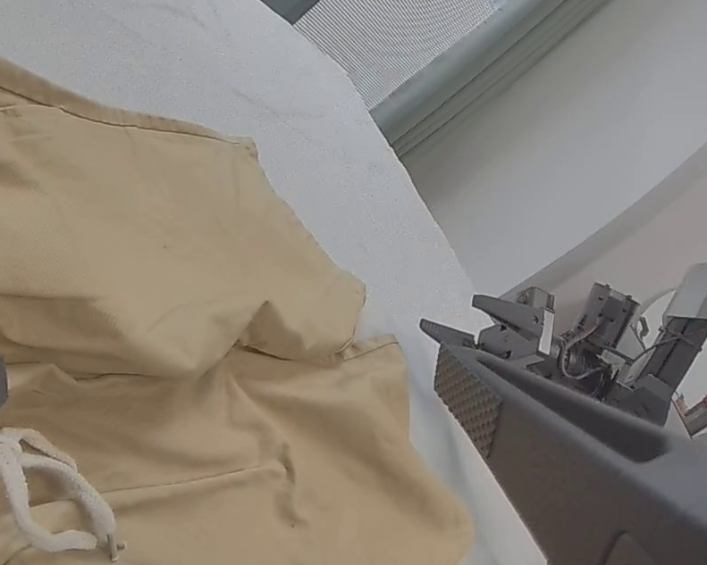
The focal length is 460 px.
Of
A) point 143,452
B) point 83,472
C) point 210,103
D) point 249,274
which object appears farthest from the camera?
point 210,103

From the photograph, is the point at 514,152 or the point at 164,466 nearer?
the point at 164,466

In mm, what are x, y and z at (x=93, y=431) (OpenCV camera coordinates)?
(-117, 79, 204)

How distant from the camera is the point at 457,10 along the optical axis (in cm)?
165.5

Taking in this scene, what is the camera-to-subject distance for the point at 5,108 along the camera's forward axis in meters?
0.191

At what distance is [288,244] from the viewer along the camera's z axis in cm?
46.9

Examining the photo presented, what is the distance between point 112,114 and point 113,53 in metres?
0.109

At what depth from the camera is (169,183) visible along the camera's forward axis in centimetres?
34.7

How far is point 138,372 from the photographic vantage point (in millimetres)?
200

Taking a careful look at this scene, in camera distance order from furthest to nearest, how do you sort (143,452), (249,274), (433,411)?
(433,411) > (249,274) > (143,452)

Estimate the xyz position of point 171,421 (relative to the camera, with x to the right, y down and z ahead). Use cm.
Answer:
(-9.6, 8.3, 25.3)

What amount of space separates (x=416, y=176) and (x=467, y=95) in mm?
462

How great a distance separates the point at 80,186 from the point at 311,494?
10.26 inches

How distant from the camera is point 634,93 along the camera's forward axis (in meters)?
1.870

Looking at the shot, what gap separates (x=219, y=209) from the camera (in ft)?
1.287

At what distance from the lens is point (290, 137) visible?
2.200ft

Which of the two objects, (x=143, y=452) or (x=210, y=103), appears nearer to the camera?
(x=143, y=452)

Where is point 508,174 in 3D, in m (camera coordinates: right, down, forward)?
(0.712, -0.451, 2.106)

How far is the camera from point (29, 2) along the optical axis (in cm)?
27.6

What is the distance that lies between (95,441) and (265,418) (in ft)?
0.424

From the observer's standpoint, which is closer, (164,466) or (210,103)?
(164,466)

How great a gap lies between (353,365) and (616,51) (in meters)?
2.165

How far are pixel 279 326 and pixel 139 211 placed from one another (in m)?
0.129
